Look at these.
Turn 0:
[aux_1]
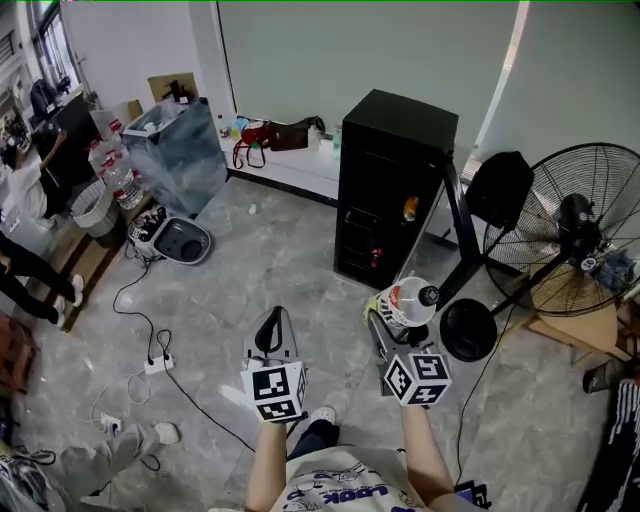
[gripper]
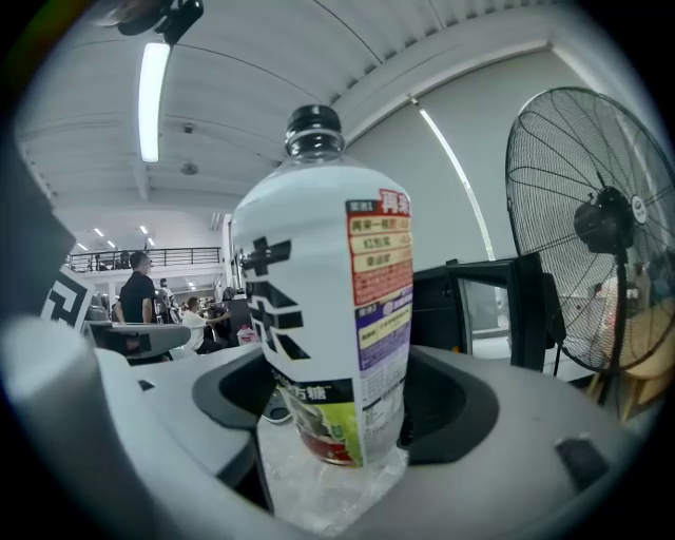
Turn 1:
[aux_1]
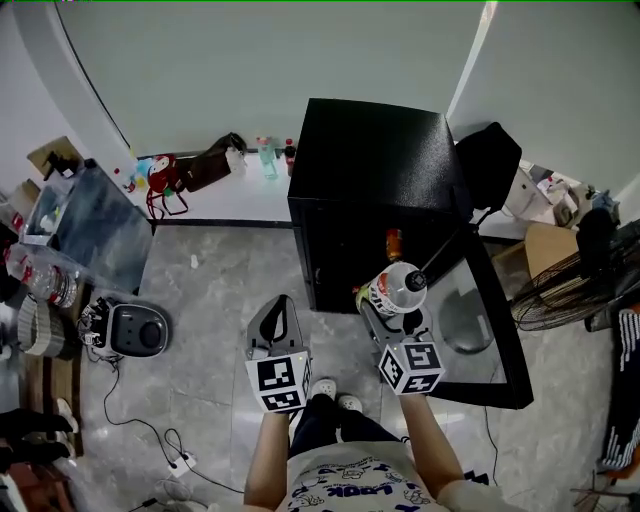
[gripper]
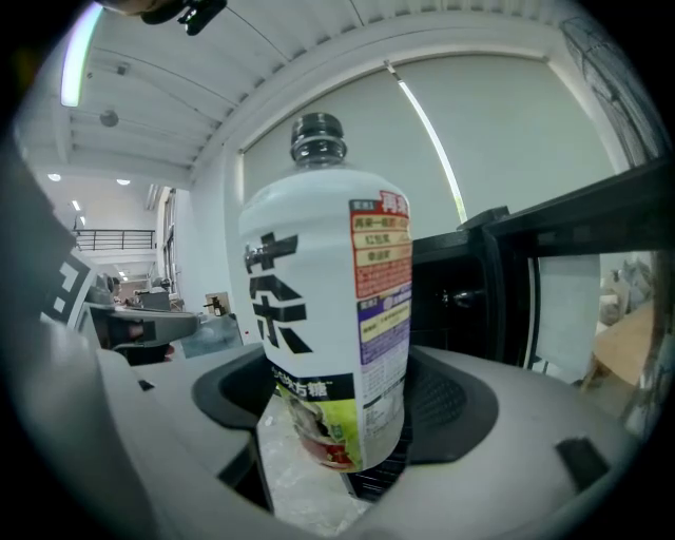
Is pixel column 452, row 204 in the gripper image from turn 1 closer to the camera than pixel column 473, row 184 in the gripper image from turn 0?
Yep
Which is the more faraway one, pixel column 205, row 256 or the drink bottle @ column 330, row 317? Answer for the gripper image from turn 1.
Pixel column 205, row 256
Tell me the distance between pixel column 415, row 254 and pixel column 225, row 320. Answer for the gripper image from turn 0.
About 3.07 m
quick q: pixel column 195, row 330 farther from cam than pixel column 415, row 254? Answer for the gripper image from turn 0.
Yep
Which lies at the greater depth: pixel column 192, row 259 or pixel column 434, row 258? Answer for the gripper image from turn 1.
Pixel column 192, row 259
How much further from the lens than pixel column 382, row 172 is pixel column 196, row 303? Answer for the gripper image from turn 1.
About 0.94 m
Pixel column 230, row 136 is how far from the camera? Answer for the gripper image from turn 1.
About 1.31 m
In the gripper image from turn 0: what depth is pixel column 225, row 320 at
About 2.41 m
